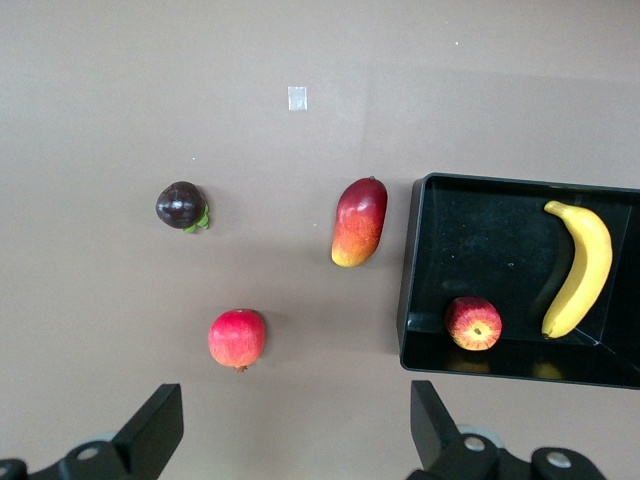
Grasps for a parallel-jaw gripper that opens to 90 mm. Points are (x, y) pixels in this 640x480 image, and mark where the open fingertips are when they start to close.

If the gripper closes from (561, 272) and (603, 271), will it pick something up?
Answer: Yes

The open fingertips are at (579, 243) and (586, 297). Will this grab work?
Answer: No

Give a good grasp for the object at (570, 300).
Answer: [[554, 270], [612, 271]]

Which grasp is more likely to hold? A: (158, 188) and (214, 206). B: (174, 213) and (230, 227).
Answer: A

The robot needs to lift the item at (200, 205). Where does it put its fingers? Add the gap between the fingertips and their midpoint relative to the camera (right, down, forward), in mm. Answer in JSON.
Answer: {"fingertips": [[173, 175], [195, 235]], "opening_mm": 85, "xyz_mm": [-185, -51, 519]}

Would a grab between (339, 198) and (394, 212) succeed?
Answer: No

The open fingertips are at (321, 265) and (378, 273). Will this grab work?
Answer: No

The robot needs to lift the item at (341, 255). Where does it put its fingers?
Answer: [[328, 218], [388, 227]]

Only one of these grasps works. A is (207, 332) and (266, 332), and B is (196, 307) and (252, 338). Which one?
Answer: A

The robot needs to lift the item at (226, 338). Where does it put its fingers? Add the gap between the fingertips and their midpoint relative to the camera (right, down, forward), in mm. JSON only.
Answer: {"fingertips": [[209, 322], [266, 352]], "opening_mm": 90, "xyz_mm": [-118, 130, 539]}

